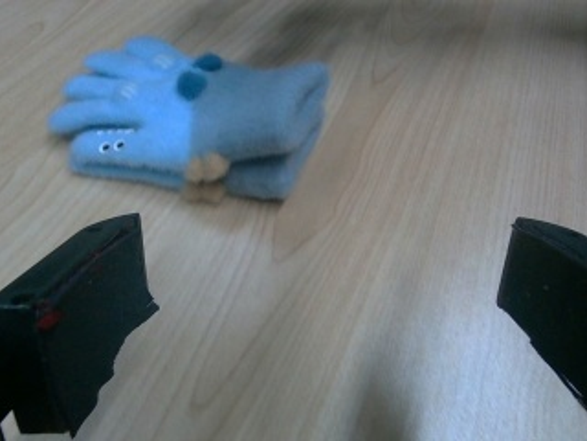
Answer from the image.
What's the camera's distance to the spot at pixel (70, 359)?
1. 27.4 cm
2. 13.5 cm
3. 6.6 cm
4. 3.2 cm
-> 3.
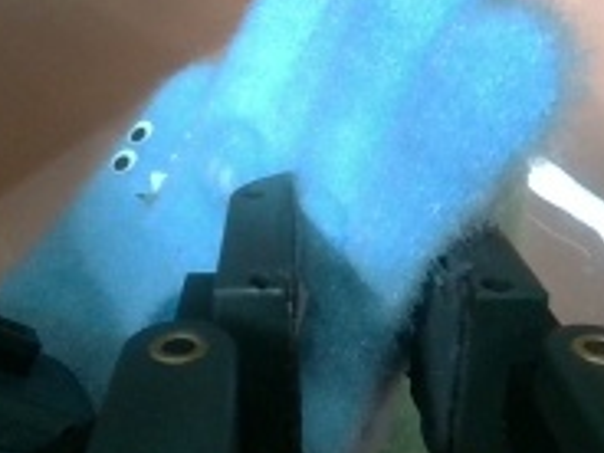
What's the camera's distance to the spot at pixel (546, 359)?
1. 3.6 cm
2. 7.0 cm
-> 2.
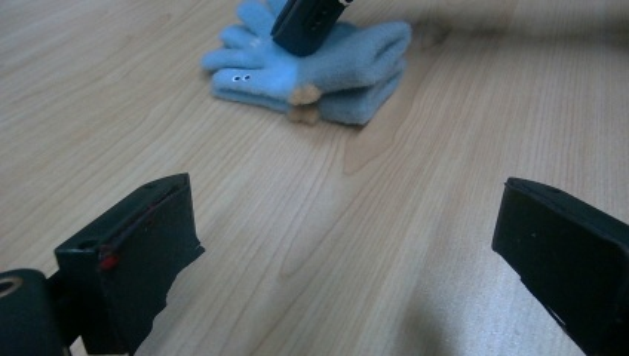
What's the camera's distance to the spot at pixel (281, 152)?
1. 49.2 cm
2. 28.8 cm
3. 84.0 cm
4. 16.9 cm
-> 4.
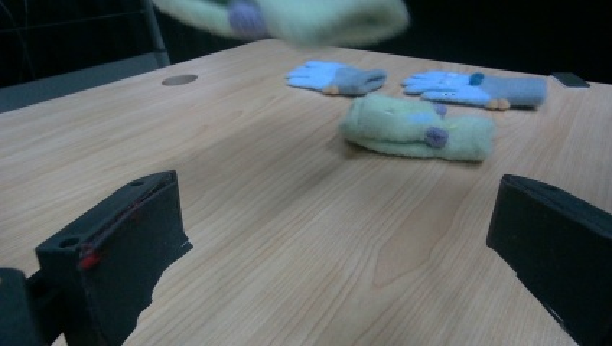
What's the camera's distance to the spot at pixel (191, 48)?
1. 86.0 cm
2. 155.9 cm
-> 2.
